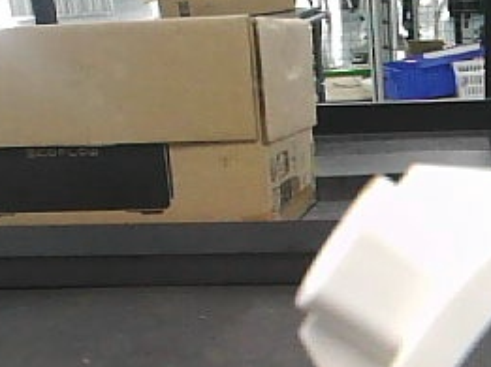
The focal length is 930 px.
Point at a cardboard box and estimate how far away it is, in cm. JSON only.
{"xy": [151, 121], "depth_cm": 98.8}
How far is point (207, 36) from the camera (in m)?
0.953
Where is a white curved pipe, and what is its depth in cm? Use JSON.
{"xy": [431, 253], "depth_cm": 8.7}
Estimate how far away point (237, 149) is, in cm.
98.7
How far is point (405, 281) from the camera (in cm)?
8.7
